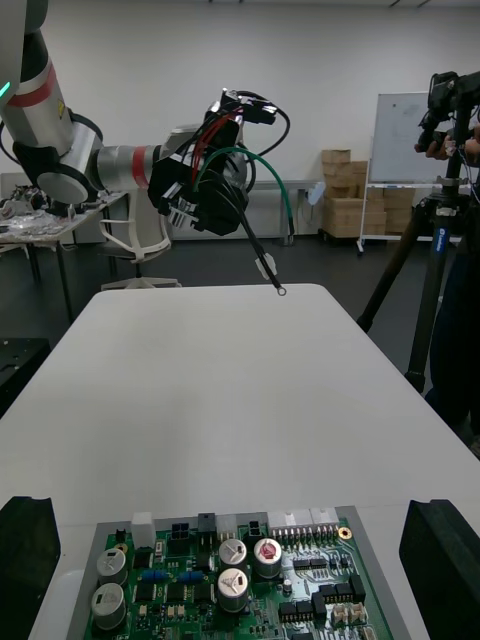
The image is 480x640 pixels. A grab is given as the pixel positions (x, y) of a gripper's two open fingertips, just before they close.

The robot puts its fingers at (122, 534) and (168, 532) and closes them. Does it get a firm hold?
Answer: Yes

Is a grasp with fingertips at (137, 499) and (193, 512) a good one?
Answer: No

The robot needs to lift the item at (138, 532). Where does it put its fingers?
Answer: [[117, 524], [172, 546]]

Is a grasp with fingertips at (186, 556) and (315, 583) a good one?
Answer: Yes

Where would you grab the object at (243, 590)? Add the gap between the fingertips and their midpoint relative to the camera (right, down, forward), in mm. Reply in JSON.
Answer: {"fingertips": [[199, 577], [299, 578]], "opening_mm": 61, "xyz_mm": [9, 159, 240]}

